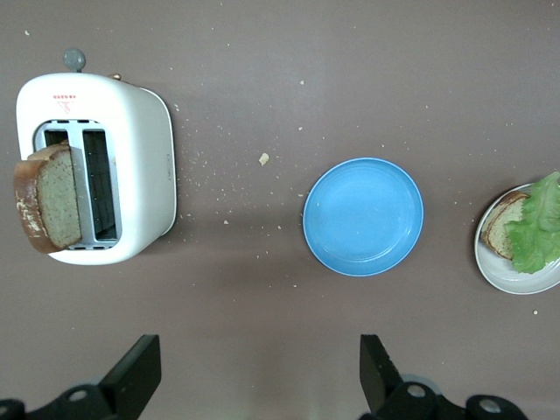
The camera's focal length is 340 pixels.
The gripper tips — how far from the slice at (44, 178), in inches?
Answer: Distance is 11.6in.
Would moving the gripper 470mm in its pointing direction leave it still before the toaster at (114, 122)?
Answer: no
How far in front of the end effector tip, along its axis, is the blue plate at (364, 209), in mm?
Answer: 411mm more.
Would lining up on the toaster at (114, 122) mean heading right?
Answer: no
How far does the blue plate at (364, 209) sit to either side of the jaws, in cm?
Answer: 14.7cm to the right, roughly.
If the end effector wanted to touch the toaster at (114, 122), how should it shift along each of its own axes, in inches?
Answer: You'd move 7.0in to the left, 5.7in up and 8.9in forward.
